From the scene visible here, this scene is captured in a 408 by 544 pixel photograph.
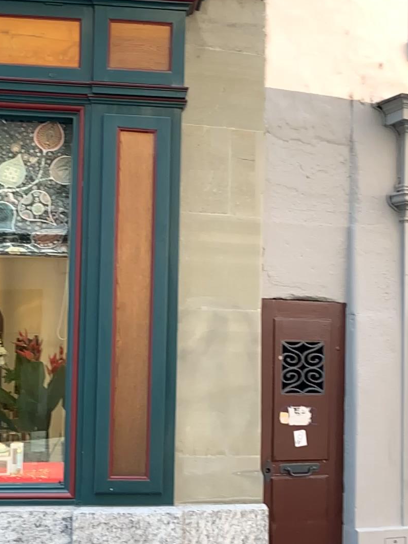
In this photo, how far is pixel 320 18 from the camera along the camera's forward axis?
485 centimetres

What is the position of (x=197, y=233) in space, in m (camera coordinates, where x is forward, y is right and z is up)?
(4.44, -0.03, 0.21)

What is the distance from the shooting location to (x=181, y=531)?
4.19 meters

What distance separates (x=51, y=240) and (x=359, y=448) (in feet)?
6.78

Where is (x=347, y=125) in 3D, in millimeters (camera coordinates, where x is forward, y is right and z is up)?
(4835, 832, 849)

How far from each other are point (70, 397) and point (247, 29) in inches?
89.1

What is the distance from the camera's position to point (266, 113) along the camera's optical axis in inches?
184

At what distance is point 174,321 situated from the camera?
4.35m

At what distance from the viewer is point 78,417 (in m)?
4.23

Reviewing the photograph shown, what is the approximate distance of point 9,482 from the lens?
13.9ft

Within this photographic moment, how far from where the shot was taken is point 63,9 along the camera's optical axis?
4.38m

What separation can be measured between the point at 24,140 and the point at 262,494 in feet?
7.58

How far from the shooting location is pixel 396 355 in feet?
15.6

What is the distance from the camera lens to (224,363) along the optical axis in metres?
4.40

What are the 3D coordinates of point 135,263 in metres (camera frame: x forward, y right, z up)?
(4.30, -0.36, 0.04)

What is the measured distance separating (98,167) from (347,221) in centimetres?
148

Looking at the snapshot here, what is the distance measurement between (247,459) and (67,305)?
127 centimetres
